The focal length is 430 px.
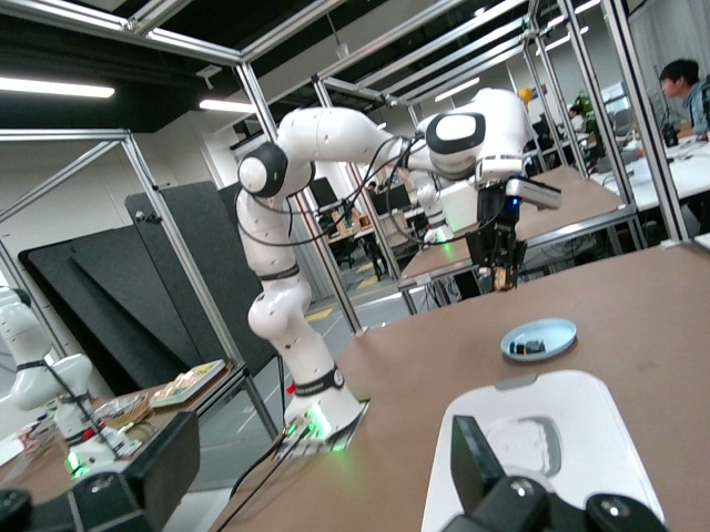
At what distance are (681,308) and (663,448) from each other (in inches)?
18.10

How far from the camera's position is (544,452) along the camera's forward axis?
1.734 ft

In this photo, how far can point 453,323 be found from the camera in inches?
57.36

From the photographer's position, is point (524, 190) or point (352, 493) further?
point (352, 493)

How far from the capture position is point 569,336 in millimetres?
1020

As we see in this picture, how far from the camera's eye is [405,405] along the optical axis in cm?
106.3

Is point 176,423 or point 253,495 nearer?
point 176,423

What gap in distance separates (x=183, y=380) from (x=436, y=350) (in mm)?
1128

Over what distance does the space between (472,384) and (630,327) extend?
383 mm

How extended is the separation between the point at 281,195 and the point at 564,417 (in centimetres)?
64.9

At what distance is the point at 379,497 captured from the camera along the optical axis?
0.784 meters

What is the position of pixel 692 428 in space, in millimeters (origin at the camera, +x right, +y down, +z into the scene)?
(510, 245, 647)

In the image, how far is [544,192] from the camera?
73.5 cm

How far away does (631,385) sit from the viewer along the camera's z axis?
791mm

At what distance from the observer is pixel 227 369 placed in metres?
1.837

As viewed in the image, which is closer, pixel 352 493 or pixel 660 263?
pixel 352 493

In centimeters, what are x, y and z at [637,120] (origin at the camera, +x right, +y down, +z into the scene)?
(84.7, -44.8, 128.9)
